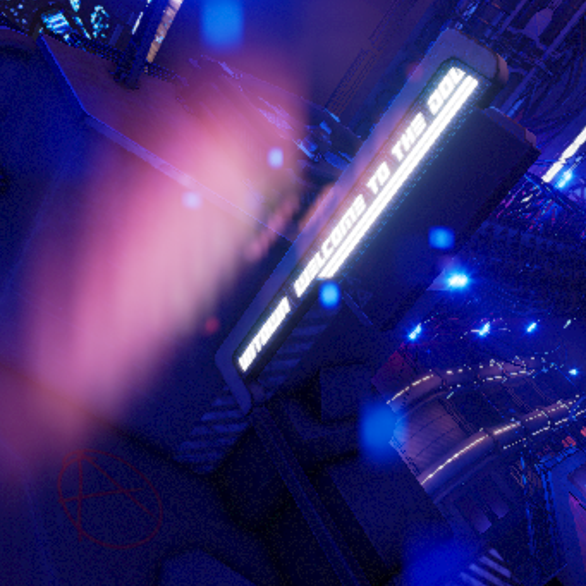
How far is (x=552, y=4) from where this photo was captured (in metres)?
19.1

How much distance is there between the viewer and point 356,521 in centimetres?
935

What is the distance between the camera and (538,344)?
5220 cm

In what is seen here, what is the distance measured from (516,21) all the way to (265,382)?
18.6 m

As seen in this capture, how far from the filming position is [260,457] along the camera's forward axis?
1027cm

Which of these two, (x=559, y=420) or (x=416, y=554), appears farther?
(x=559, y=420)

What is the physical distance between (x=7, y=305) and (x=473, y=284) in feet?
55.8

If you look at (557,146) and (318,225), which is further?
(557,146)

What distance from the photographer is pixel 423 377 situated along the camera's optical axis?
3653cm

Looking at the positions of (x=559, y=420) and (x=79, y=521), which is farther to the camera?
(x=559, y=420)

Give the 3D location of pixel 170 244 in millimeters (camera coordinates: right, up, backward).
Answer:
(-1935, 823, -8754)

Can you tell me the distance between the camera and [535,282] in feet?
91.2

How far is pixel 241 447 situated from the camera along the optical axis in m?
10.6

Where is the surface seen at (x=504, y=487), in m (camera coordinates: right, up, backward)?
(12.34, -10.96, -33.80)

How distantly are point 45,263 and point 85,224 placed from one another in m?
1.08

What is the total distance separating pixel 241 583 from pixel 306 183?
20.1 ft

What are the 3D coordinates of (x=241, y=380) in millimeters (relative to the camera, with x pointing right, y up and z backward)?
(-682, -1108, -7612)

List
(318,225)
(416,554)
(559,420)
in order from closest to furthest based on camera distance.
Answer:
(318,225) → (416,554) → (559,420)

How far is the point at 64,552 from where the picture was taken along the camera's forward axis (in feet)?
28.4

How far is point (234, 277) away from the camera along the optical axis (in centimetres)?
891

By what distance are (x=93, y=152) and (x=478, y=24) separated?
1889 centimetres

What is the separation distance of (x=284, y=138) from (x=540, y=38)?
16.1 m

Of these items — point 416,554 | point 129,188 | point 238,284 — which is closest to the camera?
point 129,188
